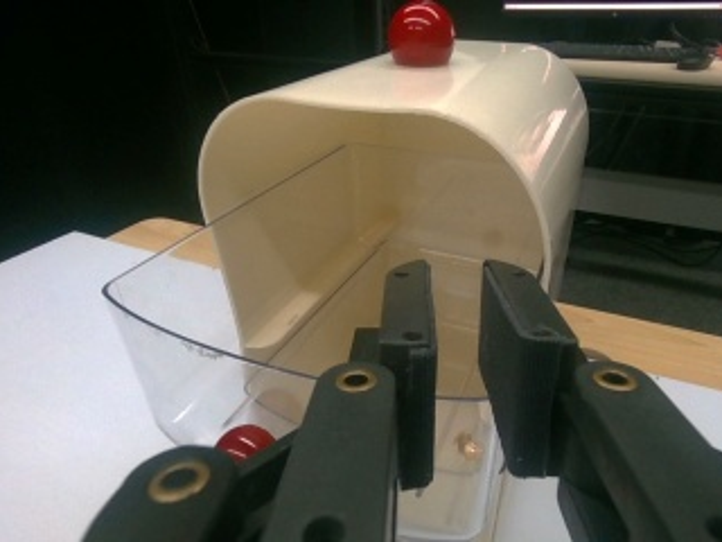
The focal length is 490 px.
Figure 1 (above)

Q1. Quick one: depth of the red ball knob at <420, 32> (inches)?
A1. 7.1 inches from the camera.

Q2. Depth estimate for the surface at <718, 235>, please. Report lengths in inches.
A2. That's 68.0 inches.

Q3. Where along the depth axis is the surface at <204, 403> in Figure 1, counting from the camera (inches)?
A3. 5.5 inches, roughly.

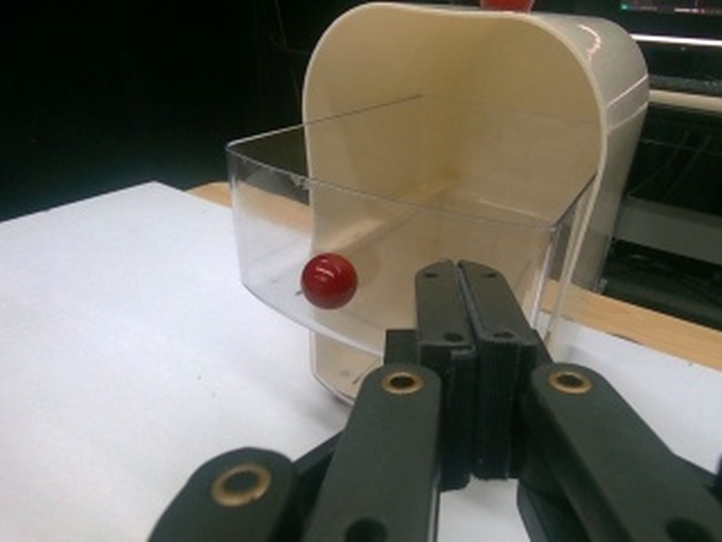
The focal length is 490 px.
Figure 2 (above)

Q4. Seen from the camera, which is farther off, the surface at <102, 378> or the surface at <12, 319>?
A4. Looks like the surface at <12, 319>.

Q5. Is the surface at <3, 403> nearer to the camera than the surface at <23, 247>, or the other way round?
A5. The surface at <3, 403>, by the look of it.

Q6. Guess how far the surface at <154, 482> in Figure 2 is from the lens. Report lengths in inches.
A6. 9.7 inches or so.

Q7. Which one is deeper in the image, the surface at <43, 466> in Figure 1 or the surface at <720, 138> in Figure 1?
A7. I think the surface at <720, 138> in Figure 1.

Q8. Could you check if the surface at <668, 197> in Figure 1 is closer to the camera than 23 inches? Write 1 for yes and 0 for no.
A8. 0

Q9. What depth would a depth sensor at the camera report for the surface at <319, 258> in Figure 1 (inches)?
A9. Estimated at 10.4 inches.

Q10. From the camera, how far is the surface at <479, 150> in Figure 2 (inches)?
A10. Roughly 12.5 inches from the viewpoint.

